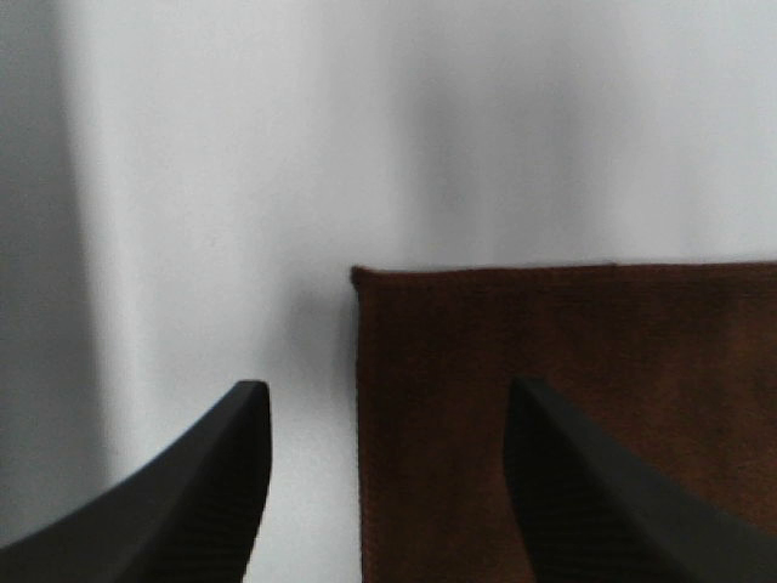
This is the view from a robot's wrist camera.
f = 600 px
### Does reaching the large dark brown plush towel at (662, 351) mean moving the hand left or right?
right

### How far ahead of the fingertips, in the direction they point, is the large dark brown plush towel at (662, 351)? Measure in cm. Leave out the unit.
4.9

